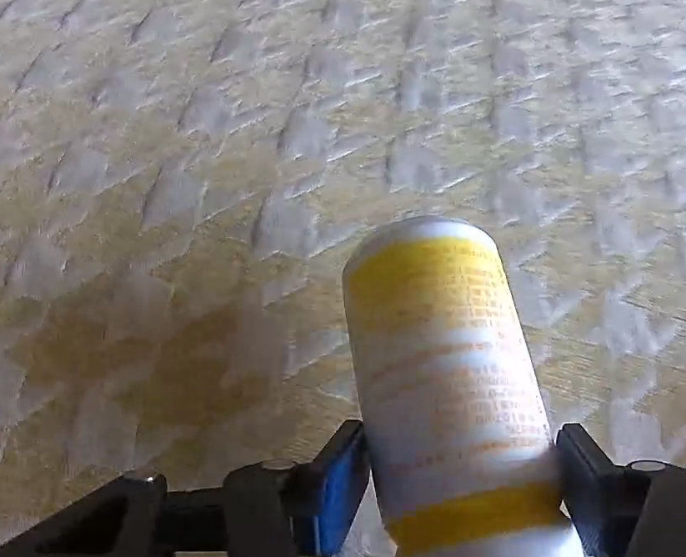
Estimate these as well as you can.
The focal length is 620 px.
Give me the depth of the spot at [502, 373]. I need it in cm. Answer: 12.9 centimetres
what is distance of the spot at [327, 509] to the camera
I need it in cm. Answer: 10.4 centimetres
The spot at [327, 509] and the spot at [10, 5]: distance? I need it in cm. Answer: 31.4 centimetres
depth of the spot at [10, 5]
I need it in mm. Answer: 281 millimetres
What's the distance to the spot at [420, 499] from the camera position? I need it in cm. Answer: 12.0 centimetres
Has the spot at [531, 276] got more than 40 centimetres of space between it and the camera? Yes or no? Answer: no
